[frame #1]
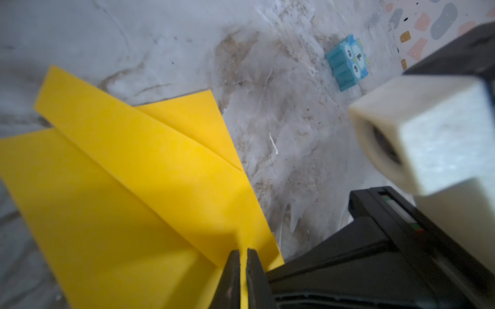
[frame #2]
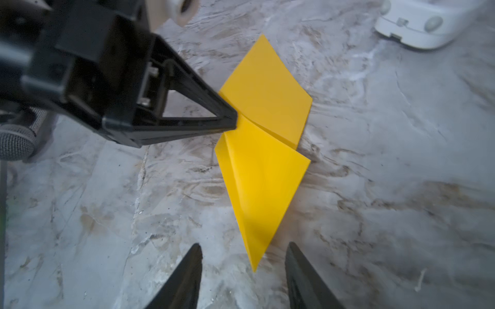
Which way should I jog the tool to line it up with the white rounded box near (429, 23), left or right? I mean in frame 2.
Right
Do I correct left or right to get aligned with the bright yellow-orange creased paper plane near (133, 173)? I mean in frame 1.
Left
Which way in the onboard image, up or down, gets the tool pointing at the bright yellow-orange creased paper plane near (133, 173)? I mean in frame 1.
Up
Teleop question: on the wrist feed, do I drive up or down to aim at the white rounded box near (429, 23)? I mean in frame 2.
Up
